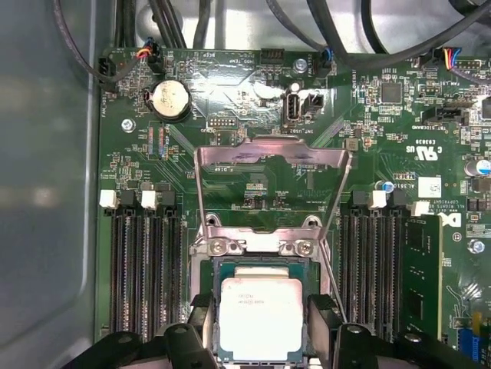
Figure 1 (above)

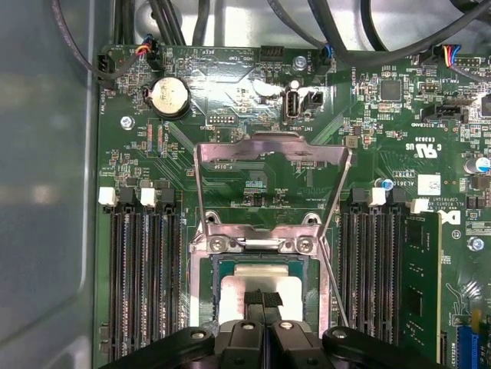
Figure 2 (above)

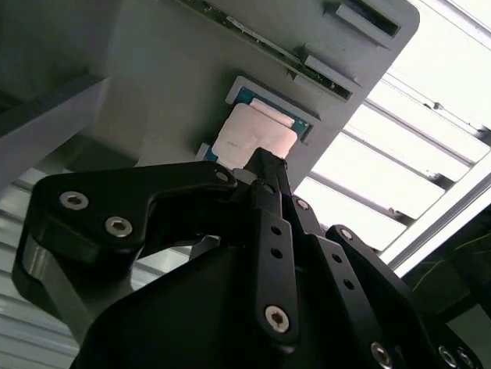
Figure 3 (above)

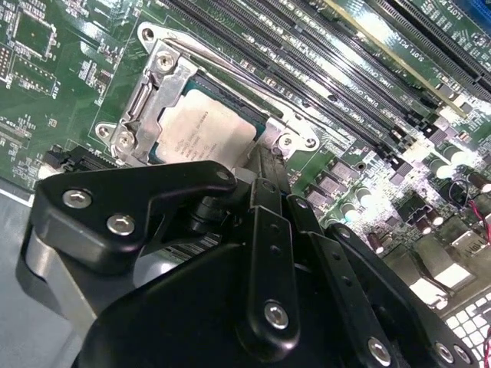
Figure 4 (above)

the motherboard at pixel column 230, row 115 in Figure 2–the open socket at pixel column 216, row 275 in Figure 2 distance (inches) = 3
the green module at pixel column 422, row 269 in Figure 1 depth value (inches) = 6
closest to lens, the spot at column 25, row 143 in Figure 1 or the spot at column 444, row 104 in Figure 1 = spot at column 25, row 143 in Figure 1
